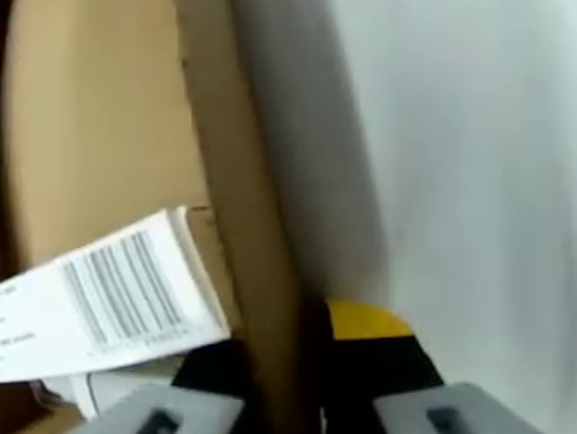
Input: the depth at pixel x=291, y=117? Round it.
Output: 0.13 m.
Input: What's the z-distance of pixel x=271, y=348 from the camera? Round it.
Output: 0.09 m.
Input: Taking depth into account, what's the distance between pixel x=159, y=228 and pixel x=40, y=388? Round it.
Output: 0.14 m.
Input: Which of pixel x=474, y=104 or pixel x=159, y=228 is the shorter distance from the camera?
Output: Pixel x=159, y=228.
